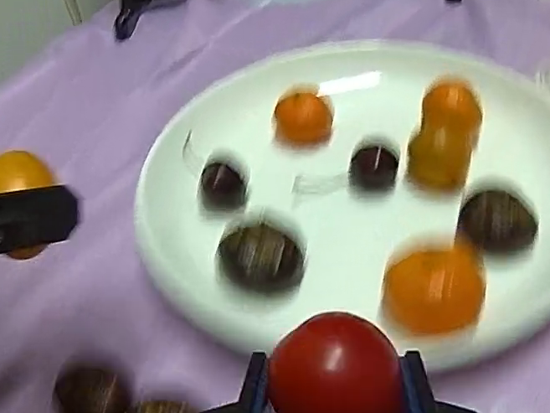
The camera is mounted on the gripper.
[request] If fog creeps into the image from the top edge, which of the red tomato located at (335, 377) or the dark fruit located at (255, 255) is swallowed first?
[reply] the dark fruit
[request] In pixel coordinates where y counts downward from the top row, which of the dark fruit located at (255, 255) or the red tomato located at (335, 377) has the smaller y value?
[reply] the dark fruit
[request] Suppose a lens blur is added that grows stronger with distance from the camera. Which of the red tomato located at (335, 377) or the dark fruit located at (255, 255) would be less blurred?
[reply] the red tomato
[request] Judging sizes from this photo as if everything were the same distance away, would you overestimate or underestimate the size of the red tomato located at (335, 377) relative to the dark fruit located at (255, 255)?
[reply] overestimate
